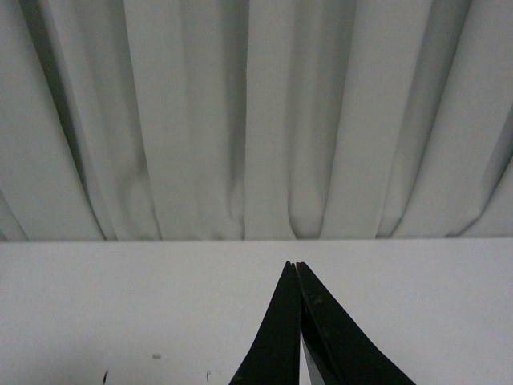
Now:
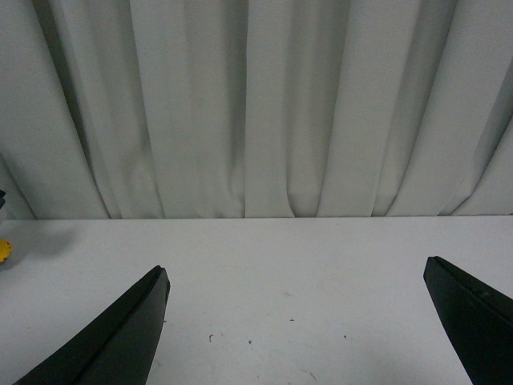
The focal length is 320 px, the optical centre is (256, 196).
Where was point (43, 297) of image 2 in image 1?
[30, 329]
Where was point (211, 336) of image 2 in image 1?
[208, 374]
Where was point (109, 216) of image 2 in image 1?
[104, 239]
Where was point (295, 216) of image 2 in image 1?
[297, 238]
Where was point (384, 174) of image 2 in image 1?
[390, 195]
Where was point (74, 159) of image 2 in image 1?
[67, 180]
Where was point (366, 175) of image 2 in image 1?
[371, 196]
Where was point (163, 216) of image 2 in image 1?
[160, 238]
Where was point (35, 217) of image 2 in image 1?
[27, 239]
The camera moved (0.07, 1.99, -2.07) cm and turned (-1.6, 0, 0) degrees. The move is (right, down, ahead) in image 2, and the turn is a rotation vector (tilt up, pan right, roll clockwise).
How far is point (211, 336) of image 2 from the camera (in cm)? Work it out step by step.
In image 1: (208, 374)
Lens distortion: small
Without the rotation = (208, 374) rotated by (1.6, 0, 0) degrees = (209, 362)
Parallax in y = 362 - 336 = 26 px
Pixels from centre = 362 - 196 = 166 px
Depth = (focal length * move down - pixels from centre * move ahead) / parallax = (320 * 1.99 - 166 * (-2.07)) / 26 = (636.8 - (-343.62)) / 26 = 980.42 / 26 = 37.7 cm
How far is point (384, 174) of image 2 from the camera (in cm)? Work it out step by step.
In image 1: (390, 195)
Lens distortion: small
Without the rotation = (390, 195) rotated by (1.6, 0, 0) degrees = (390, 186)
Parallax in y = 186 - 174 = 12 px
Pixels from centre = 186 - 196 = -10 px
Depth = (focal length * move down - pixels from centre * move ahead) / parallax = (320 * 1.99 - (-10) * (-2.07)) / 12 = (636.8 - 20.7) / 12 = 616.1 / 12 = 51.3 cm
